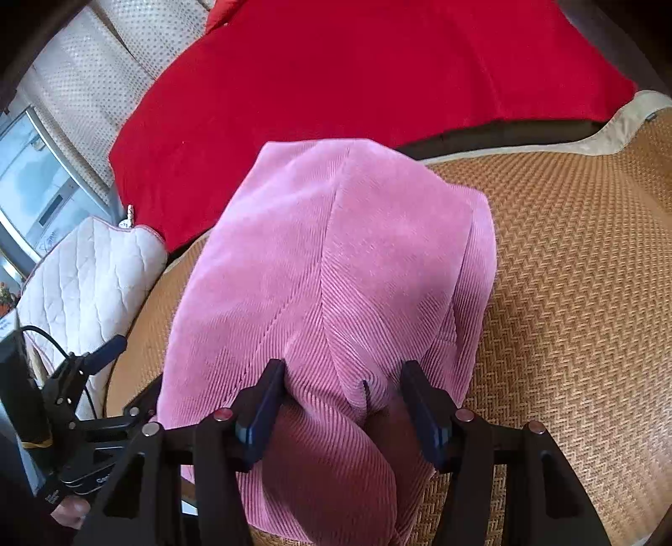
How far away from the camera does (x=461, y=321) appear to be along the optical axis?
0.407 feet

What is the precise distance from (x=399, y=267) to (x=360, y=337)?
41 millimetres

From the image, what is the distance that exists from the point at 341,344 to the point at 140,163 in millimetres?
879

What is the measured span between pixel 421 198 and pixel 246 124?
45.9 cm

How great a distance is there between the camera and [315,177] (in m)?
0.174

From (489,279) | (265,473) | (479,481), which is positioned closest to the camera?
(479,481)

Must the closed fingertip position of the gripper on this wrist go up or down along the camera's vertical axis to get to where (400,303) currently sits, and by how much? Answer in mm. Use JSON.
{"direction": "up", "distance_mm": 33}

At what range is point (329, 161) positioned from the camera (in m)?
0.175

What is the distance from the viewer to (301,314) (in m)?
0.121

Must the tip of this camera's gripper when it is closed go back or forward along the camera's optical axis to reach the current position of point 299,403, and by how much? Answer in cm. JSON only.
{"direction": "back", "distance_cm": 2.7}

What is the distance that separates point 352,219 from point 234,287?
7.9cm

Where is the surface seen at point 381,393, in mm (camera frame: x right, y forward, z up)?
(17, 103, -42)

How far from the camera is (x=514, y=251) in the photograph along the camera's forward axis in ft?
0.584

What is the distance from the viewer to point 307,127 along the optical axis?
38.1cm

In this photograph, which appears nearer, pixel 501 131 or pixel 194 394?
pixel 194 394

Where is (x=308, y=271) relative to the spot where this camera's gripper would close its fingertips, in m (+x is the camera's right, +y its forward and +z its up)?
(-0.018, 0.004, 0.048)

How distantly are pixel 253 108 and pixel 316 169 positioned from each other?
1.249 ft

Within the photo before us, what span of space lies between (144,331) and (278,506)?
500mm

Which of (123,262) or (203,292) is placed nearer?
(203,292)

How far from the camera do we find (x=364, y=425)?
103 millimetres

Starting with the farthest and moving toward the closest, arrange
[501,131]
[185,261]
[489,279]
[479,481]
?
1. [185,261]
2. [501,131]
3. [489,279]
4. [479,481]

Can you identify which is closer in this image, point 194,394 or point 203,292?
point 194,394

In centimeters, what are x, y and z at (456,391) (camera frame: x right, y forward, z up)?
(5.6, 11.0, -4.7)

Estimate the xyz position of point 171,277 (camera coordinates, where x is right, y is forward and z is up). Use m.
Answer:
(-0.372, 0.484, 0.038)

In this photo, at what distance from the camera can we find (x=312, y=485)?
0.082m

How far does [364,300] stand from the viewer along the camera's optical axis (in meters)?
0.115

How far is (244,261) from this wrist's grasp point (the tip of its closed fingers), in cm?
8.8
